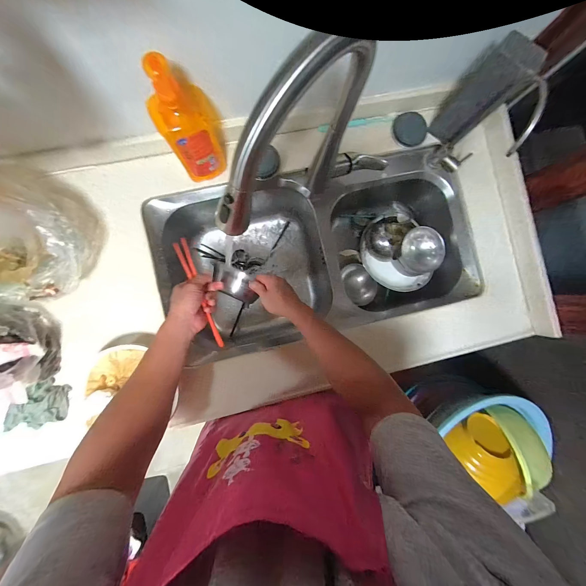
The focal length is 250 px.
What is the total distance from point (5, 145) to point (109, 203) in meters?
0.17

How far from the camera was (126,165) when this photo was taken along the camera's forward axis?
1.816ft

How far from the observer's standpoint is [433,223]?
2.598 feet

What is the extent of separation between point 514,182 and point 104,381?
1015 mm

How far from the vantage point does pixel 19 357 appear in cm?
47.2

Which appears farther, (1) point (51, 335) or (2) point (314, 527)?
(1) point (51, 335)

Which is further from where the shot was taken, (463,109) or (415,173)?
(415,173)

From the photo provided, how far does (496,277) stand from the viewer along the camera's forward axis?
668mm

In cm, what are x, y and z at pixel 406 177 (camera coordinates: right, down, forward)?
(29.0, -29.6, 64.6)

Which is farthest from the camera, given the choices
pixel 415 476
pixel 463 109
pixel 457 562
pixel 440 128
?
pixel 440 128

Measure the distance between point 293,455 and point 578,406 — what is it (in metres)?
0.79

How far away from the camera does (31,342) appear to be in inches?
18.56

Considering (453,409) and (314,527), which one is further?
(453,409)

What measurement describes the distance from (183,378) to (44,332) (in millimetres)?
290

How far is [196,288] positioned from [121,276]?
276 mm

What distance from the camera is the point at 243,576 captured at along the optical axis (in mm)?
174

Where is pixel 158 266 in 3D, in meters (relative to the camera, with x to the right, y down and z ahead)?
(-0.312, -0.061, 0.583)

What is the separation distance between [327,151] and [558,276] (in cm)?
76.4

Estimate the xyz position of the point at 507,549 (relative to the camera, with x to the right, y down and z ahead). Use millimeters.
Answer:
(158, 189, 186)

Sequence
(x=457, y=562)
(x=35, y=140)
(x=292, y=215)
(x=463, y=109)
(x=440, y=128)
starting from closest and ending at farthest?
(x=457, y=562), (x=35, y=140), (x=463, y=109), (x=440, y=128), (x=292, y=215)

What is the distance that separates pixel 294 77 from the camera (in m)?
0.21

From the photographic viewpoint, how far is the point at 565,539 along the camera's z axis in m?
0.72

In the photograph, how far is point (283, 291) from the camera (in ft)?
1.66
